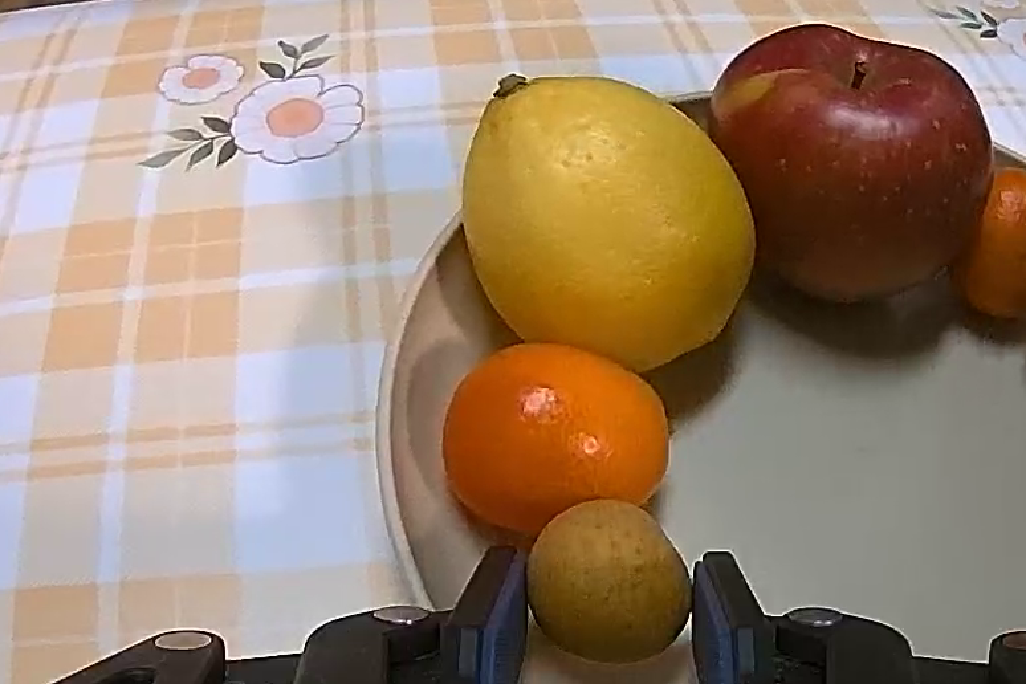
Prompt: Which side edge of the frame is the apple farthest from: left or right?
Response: Left.

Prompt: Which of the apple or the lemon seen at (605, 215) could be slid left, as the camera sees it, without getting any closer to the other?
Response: The lemon.

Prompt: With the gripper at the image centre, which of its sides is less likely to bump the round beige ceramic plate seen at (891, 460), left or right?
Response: Left.

